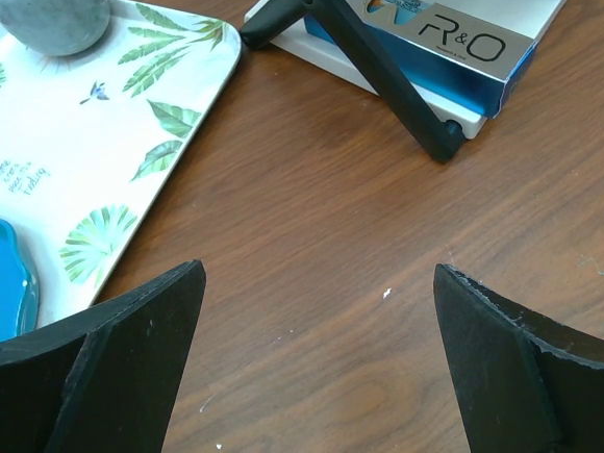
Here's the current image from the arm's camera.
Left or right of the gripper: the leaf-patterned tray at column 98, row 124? left
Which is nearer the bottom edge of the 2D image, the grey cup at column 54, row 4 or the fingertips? the fingertips
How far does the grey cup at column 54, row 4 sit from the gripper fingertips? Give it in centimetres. 39.1 centimetres
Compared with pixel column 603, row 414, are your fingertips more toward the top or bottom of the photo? top
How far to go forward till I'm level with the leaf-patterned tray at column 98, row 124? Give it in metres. 0.232 metres
